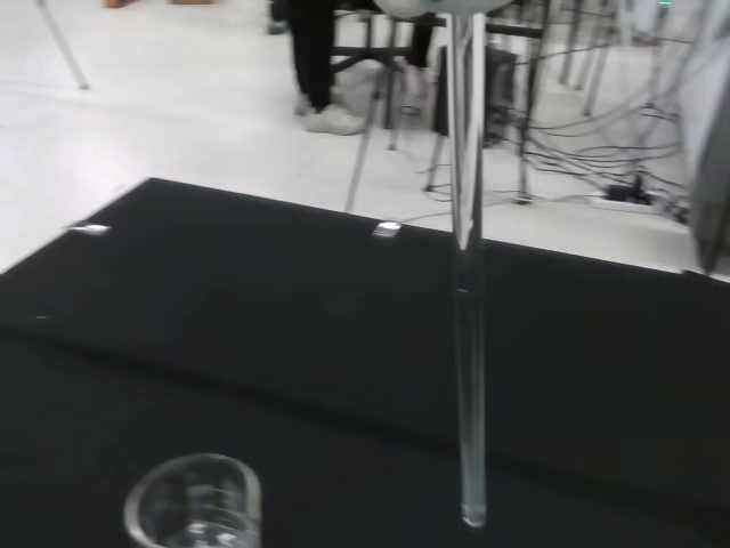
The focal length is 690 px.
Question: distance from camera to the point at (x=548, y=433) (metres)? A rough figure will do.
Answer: About 0.56m.

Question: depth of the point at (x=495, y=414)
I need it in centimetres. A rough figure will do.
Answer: It's about 58cm away.

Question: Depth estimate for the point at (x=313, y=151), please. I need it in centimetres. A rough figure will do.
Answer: 297cm.

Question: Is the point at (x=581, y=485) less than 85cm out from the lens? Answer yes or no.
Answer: Yes

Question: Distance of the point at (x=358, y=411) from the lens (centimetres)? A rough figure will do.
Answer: Close to 58cm.

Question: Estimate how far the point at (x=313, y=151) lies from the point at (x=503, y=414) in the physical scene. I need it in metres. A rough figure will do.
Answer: Around 2.50m.

